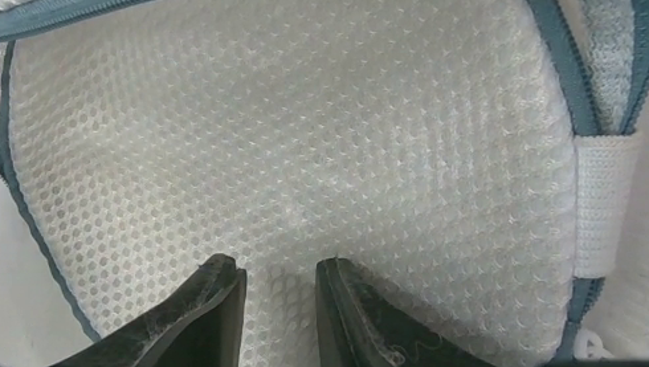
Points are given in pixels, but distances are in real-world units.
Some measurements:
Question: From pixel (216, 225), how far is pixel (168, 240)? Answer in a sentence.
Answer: That's roughly 0.017 meters.

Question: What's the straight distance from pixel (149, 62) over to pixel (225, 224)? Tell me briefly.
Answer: About 0.048 meters.

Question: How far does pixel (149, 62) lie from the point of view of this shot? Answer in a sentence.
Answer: Pixel (149, 62) sits about 0.152 meters away.

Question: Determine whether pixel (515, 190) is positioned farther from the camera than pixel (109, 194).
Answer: nope

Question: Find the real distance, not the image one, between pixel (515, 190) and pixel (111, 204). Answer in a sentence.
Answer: The distance is about 0.113 meters.

